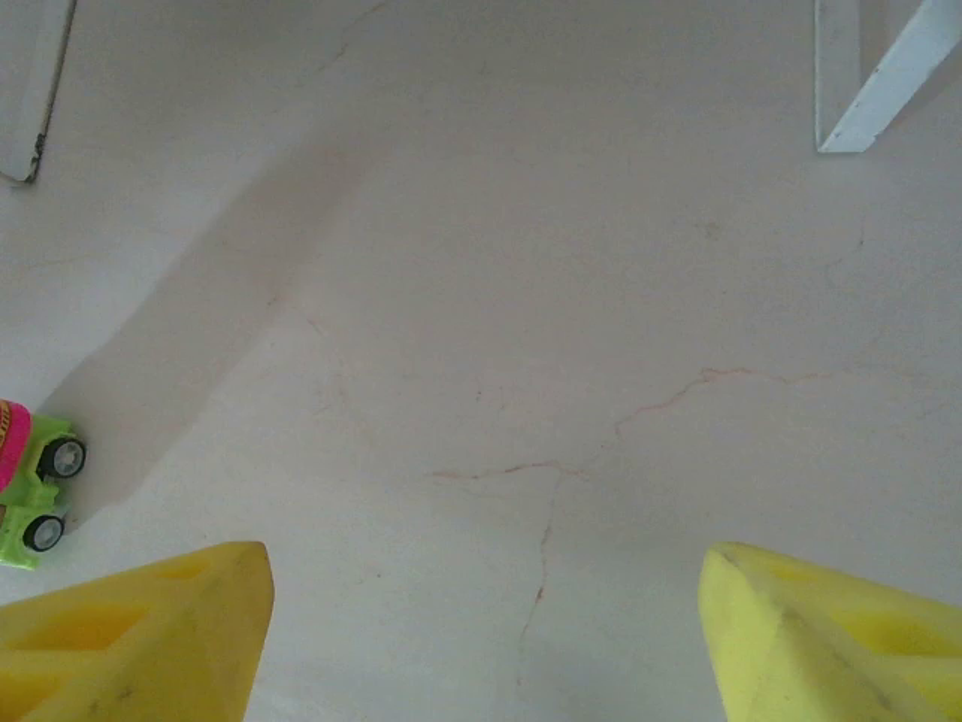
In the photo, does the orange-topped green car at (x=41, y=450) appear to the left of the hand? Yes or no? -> Yes
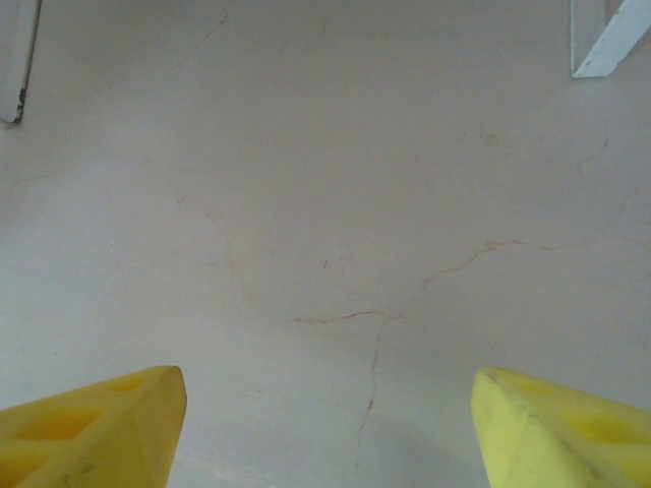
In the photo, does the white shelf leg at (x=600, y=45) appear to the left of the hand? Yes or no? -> No
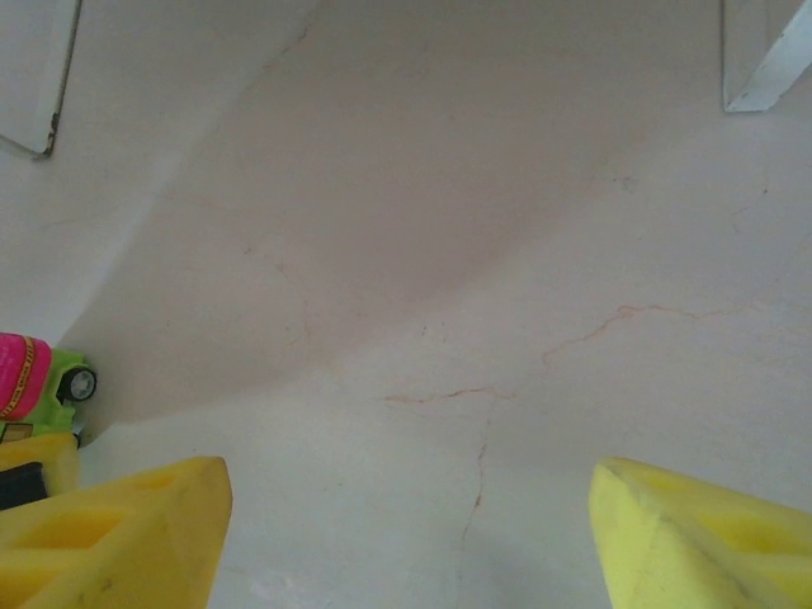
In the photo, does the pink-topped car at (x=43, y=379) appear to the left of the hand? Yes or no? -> Yes
